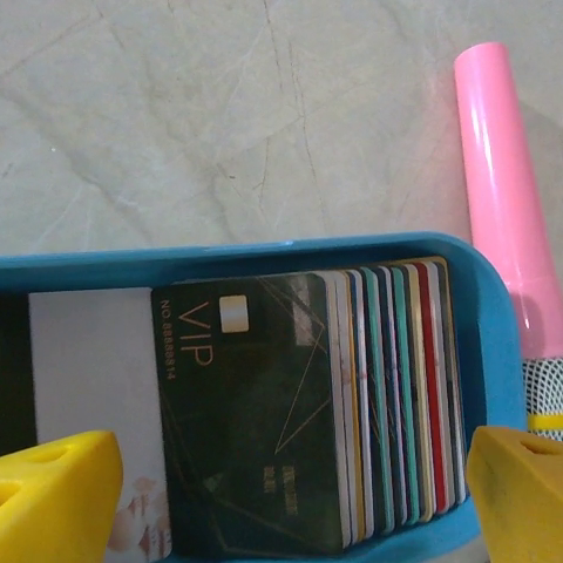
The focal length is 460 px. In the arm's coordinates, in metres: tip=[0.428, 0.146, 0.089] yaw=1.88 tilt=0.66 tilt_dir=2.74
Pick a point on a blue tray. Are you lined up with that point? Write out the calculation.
Blue tray: pixel (485, 316)
Going straight down, the gripper lands at: (217, 403)
Gap right in the picture ≈ 0.093 m
Gap up in the picture ≈ 0.024 m
Picture right, in the arm's axes = (cos(yaw), sin(yaw)) = (cos(1.88), sin(1.88)) = (-0.304, 0.953)
Picture up, in the arm's axes = (-sin(yaw), cos(yaw)) = (-0.953, -0.304)
Move = gap right × picture right + gap up × picture up = 0.093 × (-0.304, 0.953) + 0.024 × (-0.953, -0.304) = (-0.051, 0.081) m
Target = tip + move = (0.428, 0.146) + (-0.051, 0.081) = (0.377, 0.227) m
Distance to move = √((-0.051)² + 0.081²) = 0.096 m
Lined up (within 0.02 m)? 0.096 ≥ 0.02, so no
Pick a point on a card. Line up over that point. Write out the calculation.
Card: pixel (250, 375)
Going straight down, the gripper lands at: (217, 403)
Gap right in the picture ≈ 0.009 m
Gap up in the picture ≈ 0.008 m
Picture right, in the arm's axes = (cos(yaw), sin(yaw)) = (cos(1.88), sin(1.88)) = (-0.304, 0.953)
Picture up, in the arm's axes = (-sin(yaw), cos(yaw)) = (-0.953, -0.304)
Move = gap right × picture right + gap up × picture up = 0.009 × (-0.304, 0.953) + 0.008 × (-0.953, -0.304) = (-0.010, 0.006) m
Target = tip + move = (0.428, 0.146) + (-0.010, 0.006) = (0.418, 0.152) m
Distance to move = √((-0.010)² + 0.006²) = 0.012 m
Already lined up (within 0.02 m)? 0.012 < 0.02, so yes
